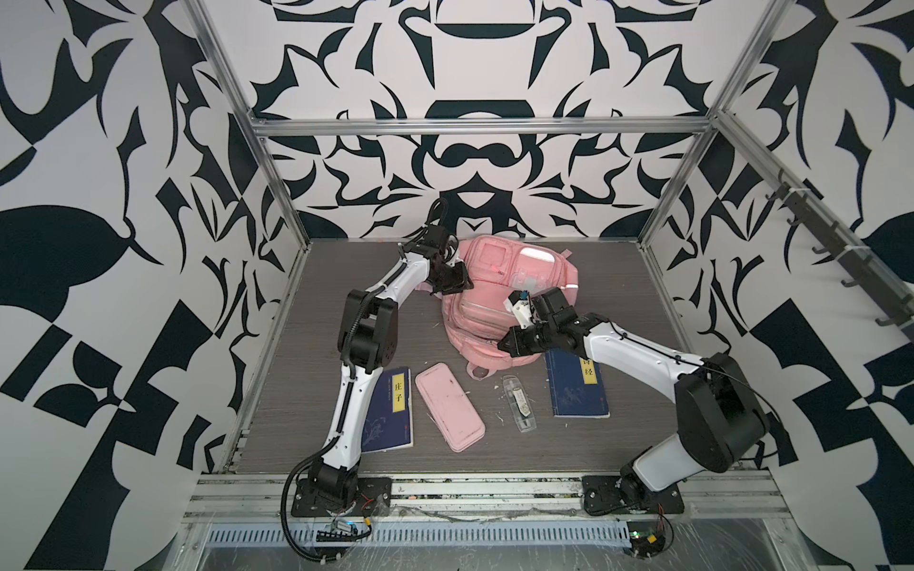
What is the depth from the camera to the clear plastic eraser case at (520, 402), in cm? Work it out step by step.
Edge pixels: (510, 374), (529, 431)
True size ≈ 13.8 cm
Size in the image = √((529 - 510)² + (431 - 374)²) = 60 px
Focal length ≈ 360 px
Distance from the camera = focal length × true size / size in the image = 360 × 13.8 / 60 = 82.8 cm
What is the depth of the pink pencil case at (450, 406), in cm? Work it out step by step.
Edge pixels: (427, 367), (472, 444)
True size ≈ 20.7 cm
Size in the image = √((472 - 427)² + (444 - 367)²) = 89 px
Distance from the camera = focal length × true size / size in the image = 360 × 20.7 / 89 = 83.7 cm
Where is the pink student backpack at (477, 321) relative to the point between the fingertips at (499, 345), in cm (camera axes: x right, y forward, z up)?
-4.8, 9.8, 4.6
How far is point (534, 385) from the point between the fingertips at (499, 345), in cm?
14.7
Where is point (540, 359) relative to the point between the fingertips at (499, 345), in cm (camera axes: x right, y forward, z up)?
11.9, 8.1, -5.3
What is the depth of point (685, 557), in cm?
69.5
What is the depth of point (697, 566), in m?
0.688
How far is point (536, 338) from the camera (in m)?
0.762
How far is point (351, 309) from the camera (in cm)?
63.8
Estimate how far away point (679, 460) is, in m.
0.548
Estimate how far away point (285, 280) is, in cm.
119.3
